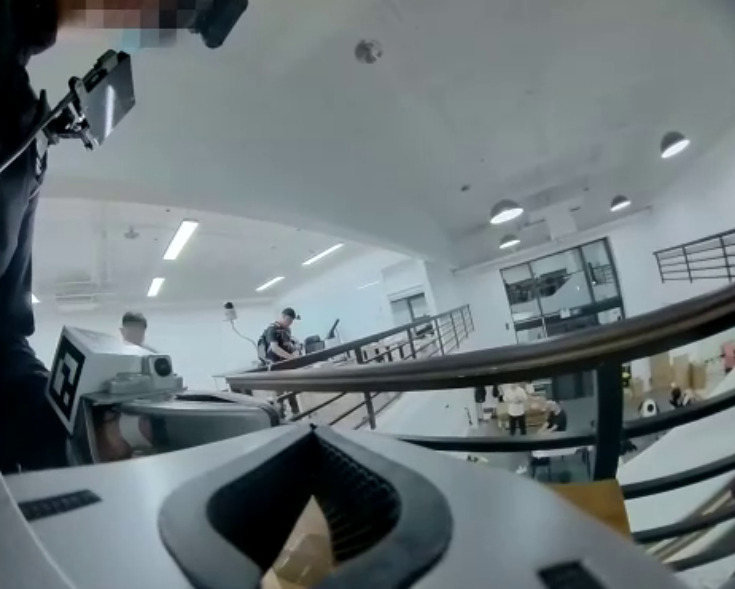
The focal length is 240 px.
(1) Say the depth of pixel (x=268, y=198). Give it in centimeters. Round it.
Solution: 178 cm
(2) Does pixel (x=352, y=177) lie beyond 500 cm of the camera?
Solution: no
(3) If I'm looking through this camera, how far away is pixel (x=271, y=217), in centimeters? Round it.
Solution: 194 cm
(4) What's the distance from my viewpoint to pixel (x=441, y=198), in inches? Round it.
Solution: 191 in
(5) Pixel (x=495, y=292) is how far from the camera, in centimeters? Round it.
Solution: 719 cm
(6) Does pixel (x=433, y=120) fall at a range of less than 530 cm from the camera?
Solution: yes
